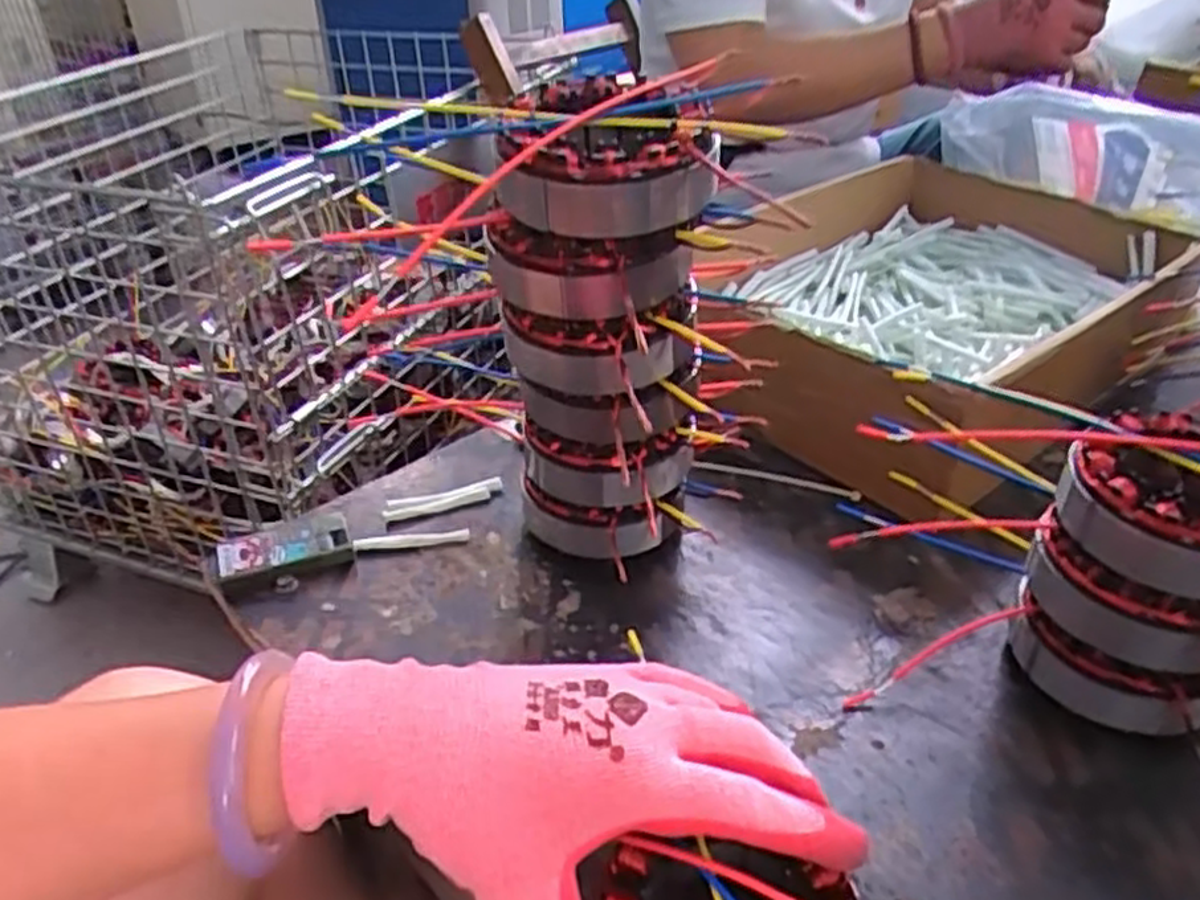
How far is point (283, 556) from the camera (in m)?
0.475
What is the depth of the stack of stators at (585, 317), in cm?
41.3
